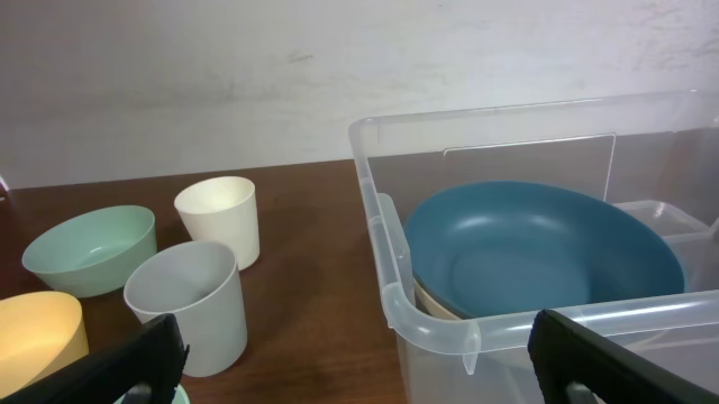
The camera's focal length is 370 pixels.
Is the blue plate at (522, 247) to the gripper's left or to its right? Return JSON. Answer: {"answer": "right"}
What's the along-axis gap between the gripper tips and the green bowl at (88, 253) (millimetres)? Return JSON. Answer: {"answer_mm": 275}
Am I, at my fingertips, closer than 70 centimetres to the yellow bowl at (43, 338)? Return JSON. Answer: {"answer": true}
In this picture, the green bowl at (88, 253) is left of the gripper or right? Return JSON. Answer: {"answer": "left"}
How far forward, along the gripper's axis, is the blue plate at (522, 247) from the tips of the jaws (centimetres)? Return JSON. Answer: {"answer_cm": 22.6}
